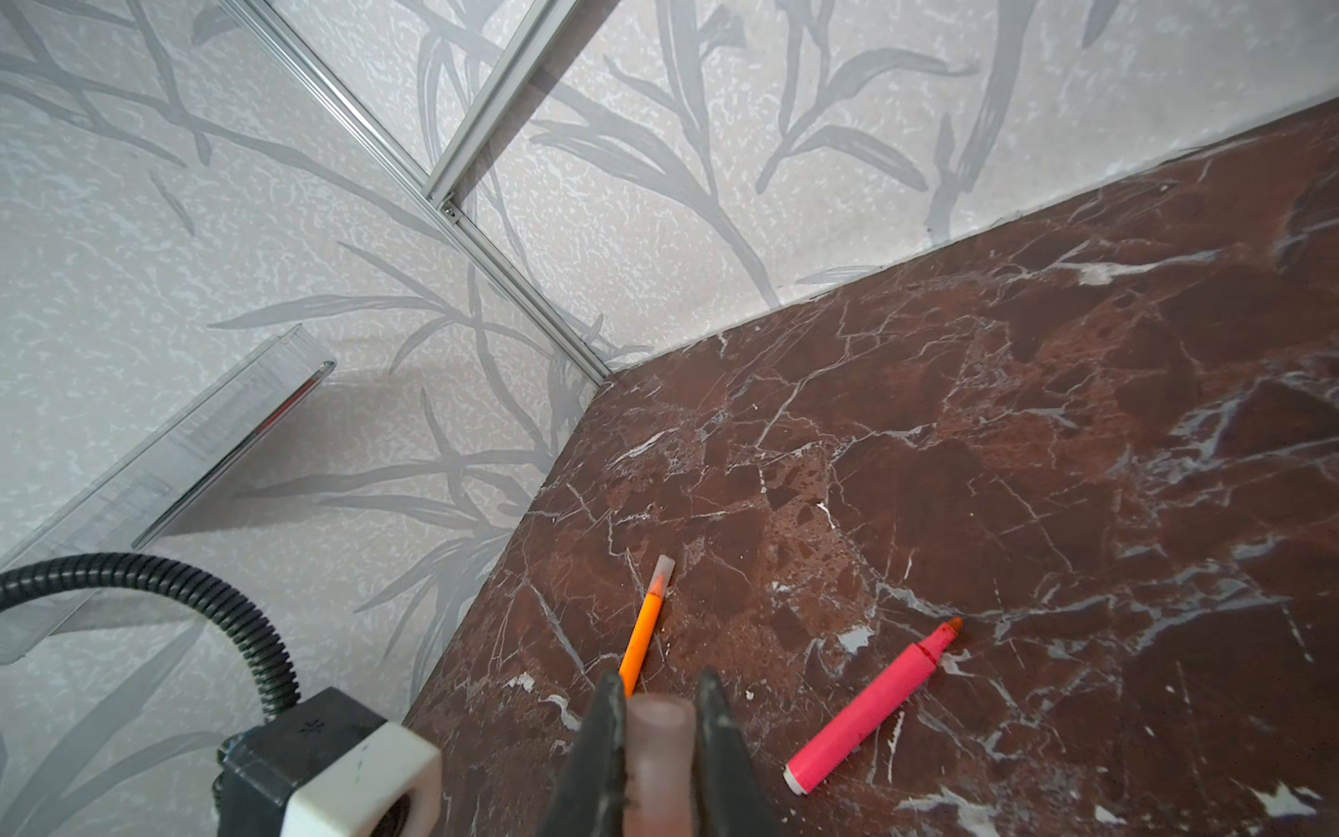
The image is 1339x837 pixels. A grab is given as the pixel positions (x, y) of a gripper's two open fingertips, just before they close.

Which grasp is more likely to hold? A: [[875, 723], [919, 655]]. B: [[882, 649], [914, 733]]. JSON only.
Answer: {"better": "B", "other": "too_narrow"}

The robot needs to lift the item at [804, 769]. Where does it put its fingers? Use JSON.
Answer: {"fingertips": [[857, 679], [904, 739]]}

